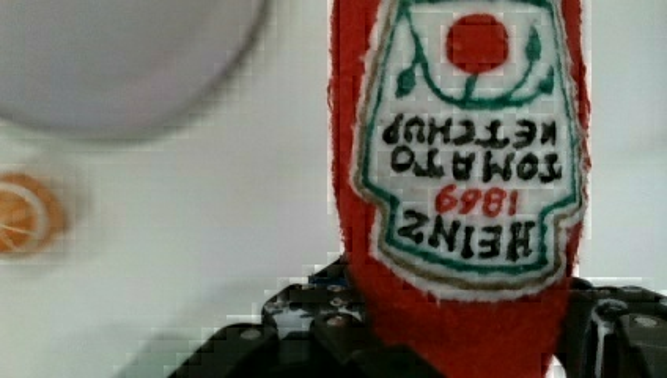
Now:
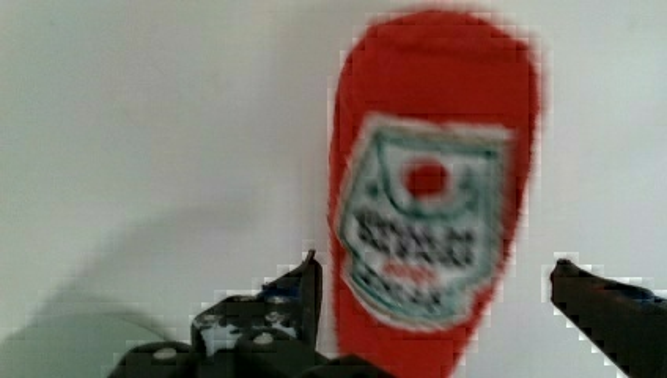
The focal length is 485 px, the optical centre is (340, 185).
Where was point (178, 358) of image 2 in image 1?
on the gripper
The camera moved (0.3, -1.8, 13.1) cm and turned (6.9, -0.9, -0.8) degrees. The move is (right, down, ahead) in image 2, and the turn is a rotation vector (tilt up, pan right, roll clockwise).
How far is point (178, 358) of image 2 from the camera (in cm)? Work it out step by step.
In image 1: it moves with the camera, so can't triangulate
Depth by eye: about 9.4 cm
